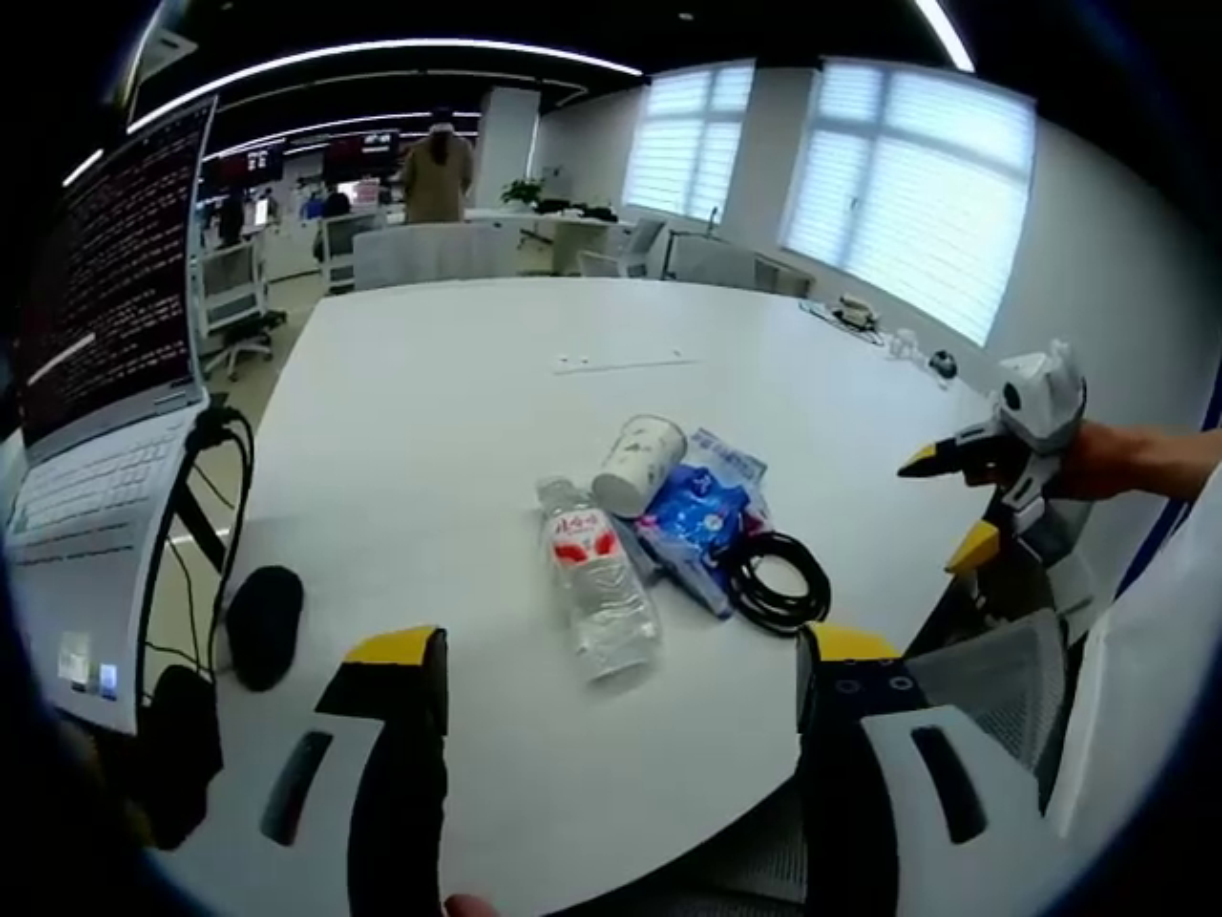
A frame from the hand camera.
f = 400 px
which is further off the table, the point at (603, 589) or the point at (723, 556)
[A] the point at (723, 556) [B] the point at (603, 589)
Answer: B
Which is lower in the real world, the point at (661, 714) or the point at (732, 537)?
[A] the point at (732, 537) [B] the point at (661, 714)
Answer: B
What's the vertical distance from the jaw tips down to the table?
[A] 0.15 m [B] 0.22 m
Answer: A
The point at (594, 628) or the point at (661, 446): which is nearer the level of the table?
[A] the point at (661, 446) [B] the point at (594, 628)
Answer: B
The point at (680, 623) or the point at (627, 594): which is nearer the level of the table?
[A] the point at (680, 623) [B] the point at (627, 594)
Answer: A
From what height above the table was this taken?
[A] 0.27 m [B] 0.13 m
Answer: A
